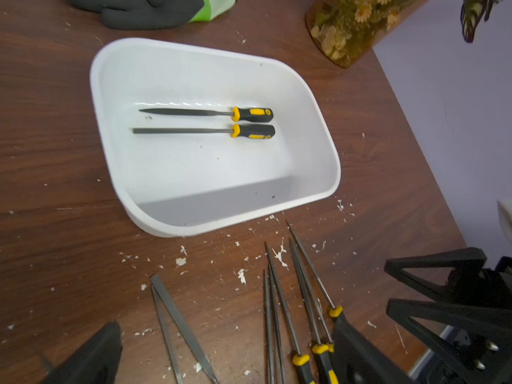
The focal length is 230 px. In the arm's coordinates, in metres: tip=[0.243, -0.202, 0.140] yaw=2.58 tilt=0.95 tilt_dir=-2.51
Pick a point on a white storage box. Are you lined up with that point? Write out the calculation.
White storage box: pixel (192, 184)
Spot straight below the gripper: (158, 312)
Gap right in the image ~ 0.024 m
Gap up in the image ~ 0.116 m
Image right, in the arm's axes = (cos(yaw), sin(yaw)) = (cos(2.58), sin(2.58)) = (-0.846, 0.533)
Image up, in the arm's axes = (-sin(yaw), cos(yaw)) = (-0.533, -0.846)
Move = gap right * image right + gap up * image up = 0.024 * (-0.846, 0.533) + 0.116 * (-0.533, -0.846) = (-0.082, -0.085) m
Target = tip + move = (0.243, -0.202) + (-0.082, -0.085) = (0.161, -0.287) m
Length of the move = sqrt((-0.082)**2 + (-0.085)**2) = 0.118 m
Lined up (within 0.02 m)? 0.118 >= 0.02, so no
